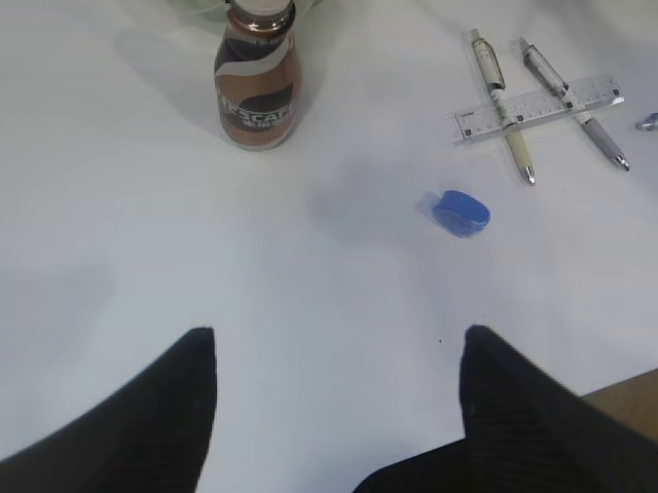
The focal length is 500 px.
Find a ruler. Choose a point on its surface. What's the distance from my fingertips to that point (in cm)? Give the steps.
Where the fingertips would meet: pixel (339, 362), depth ≈ 12.0 cm
Ruler: pixel (536, 108), depth ≈ 44.1 cm
Ahead = object depth − fingertip depth = 44.1 − 12.0 = 32.1 cm
Right of the fingertips ≈ 17.6 cm
Down from the fingertips ≈ -13.7 cm
Straight-line distance = √(ahead² + right² + down²) = √(32.1² + 17.6² + (-13.7)²) = 39.1 cm
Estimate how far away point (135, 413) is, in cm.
8.1
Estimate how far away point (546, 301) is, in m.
0.41
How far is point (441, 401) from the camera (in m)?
0.37
